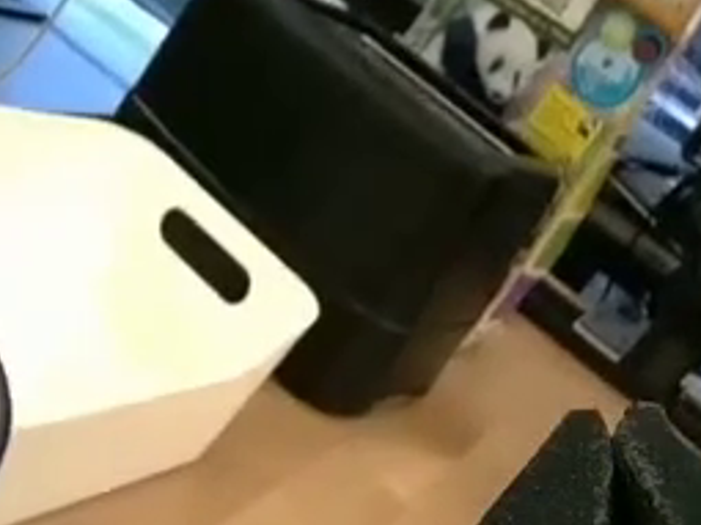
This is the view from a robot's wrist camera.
Guess how far the surface at (x=83, y=202) is from the lens. In centimetres, please.
About 41.6 cm.
please estimate depth for the surface at (x=490, y=199)
In centimetres, please.
About 44.0 cm.
How far into the scene is the surface at (x=449, y=39), counting from the camera? In centimetres, please.
About 60.3 cm.
How far away from the viewer does the surface at (x=160, y=199) sit? In centimetres, please.
About 42.0 cm.
Identify the one closer to the camera: the surface at (x=680, y=449) or the surface at (x=562, y=48).
The surface at (x=680, y=449).
What's the camera's distance to the surface at (x=584, y=284)? In centimetres, please.
About 102.9 cm.
what's the real distance the surface at (x=562, y=48) to the surface at (x=680, y=449)
In centimetres, please.
About 50.7 cm.
